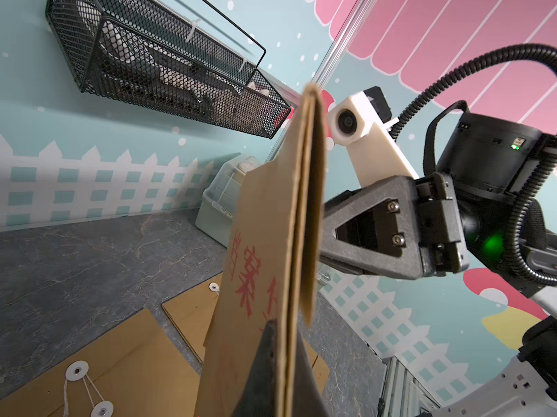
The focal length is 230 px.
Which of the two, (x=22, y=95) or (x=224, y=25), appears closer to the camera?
(x=22, y=95)

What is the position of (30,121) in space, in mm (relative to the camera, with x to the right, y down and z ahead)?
(-395, -130, 372)

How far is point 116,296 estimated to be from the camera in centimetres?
43.6

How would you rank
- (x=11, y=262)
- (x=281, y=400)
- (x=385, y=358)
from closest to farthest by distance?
(x=281, y=400), (x=11, y=262), (x=385, y=358)

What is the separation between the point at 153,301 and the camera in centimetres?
46.6

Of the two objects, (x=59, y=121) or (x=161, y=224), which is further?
(x=161, y=224)

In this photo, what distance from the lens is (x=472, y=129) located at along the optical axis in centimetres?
18.6

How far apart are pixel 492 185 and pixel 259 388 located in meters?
0.220

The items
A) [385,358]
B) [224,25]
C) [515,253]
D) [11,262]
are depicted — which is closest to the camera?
[515,253]

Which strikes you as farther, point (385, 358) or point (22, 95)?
point (385, 358)

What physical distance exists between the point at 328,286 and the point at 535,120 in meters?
0.700

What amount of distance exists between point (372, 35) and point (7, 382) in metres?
1.039

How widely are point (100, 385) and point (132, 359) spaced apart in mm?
46

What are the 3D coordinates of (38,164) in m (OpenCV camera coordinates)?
(-0.424, -0.073, 0.415)

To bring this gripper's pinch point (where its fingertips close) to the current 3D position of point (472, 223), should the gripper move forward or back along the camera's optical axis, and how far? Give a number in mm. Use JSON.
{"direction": "forward", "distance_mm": 102}

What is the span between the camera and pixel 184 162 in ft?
2.122

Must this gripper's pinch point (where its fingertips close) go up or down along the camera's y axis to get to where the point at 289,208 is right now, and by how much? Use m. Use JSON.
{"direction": "up", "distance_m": 0.048}

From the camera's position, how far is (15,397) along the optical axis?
0.289m

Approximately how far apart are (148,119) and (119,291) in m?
0.333

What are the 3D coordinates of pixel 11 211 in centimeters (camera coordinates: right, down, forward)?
(-48.7, 0.4, 43.1)

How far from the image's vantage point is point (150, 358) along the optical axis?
1.294ft

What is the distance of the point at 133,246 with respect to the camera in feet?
1.741

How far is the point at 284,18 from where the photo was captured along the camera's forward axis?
1.908 ft

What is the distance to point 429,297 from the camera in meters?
0.684

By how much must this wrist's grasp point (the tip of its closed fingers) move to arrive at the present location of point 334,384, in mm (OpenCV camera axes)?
(129, 335, 456)

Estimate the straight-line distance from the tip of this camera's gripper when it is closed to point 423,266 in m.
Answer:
0.110

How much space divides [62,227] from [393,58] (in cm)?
92.8
